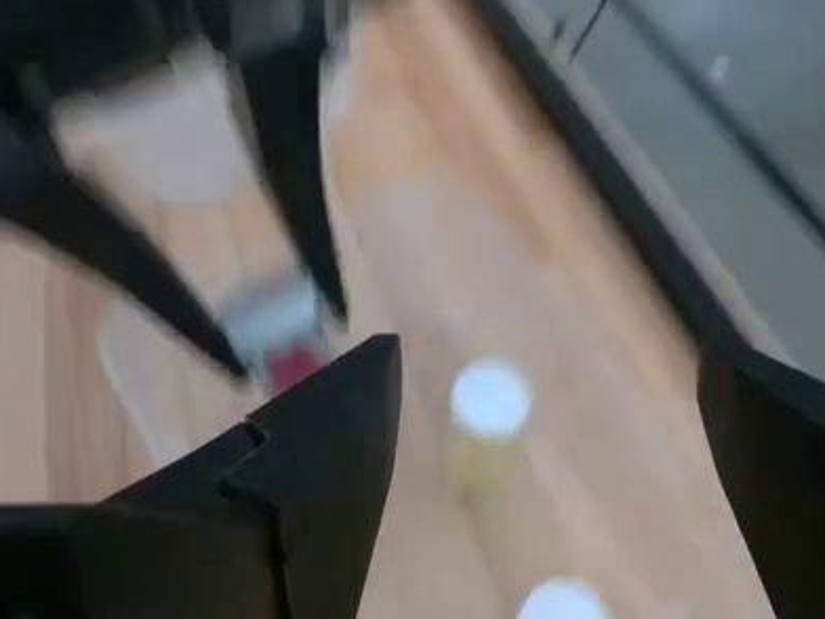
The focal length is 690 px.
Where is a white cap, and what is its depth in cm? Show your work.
Location: (491, 388)
Edge pixels: (451, 398), (531, 398)
Apparent span = 531 - 451 = 80 px
Real span ≈ 2.7 cm
Distance = focal length * real span / apparent span = 690 * 2.7 / 80 = 23.3 cm
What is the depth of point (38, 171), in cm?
15.9
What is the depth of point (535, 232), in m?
0.368
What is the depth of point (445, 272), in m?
0.343
